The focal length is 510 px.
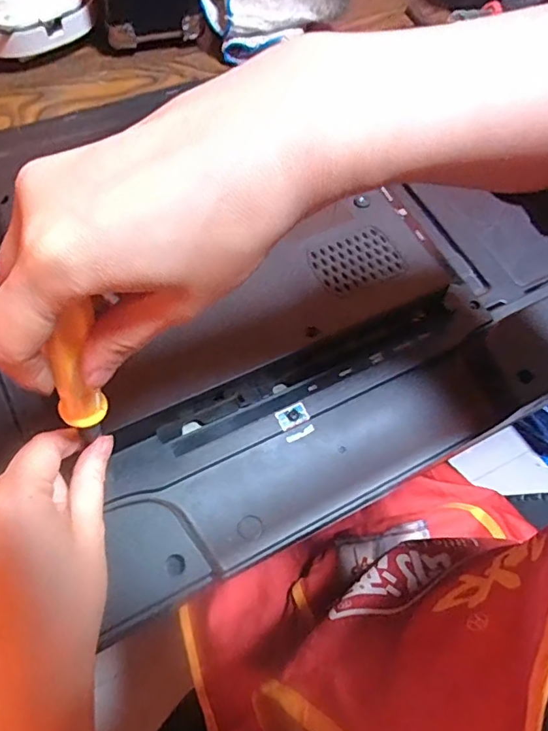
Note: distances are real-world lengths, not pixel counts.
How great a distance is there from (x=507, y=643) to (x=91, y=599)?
0.573ft

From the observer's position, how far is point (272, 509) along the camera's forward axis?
30.5 centimetres

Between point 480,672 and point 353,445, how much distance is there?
5.81 inches

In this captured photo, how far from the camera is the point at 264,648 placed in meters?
0.479

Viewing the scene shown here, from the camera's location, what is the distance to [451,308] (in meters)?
0.373

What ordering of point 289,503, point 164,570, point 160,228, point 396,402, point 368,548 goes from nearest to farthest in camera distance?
point 160,228 < point 164,570 < point 289,503 < point 396,402 < point 368,548

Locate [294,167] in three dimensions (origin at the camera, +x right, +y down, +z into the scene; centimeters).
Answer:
(0.6, -5.4, 14.4)

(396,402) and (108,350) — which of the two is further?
(396,402)

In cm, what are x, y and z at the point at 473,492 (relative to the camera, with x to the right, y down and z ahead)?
(22.9, 14.7, 58.8)

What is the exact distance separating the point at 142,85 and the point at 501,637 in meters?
0.555

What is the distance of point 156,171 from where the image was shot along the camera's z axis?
142 mm

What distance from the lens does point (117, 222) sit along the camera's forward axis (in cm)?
14.0

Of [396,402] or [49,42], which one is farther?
[49,42]

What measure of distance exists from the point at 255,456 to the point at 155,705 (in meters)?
0.819

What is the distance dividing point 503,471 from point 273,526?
1027 millimetres

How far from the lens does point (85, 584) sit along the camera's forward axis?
21.5cm

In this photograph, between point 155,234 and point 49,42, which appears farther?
point 49,42

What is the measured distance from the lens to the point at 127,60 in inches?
21.16

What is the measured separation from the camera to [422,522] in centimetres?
54.3

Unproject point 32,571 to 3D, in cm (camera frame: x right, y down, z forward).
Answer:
(-9.4, 8.1, 19.6)

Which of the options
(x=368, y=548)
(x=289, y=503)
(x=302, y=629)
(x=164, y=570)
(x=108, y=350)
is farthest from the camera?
(x=368, y=548)

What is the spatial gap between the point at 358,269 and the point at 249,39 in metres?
0.331

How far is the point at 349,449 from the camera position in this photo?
1.071 feet
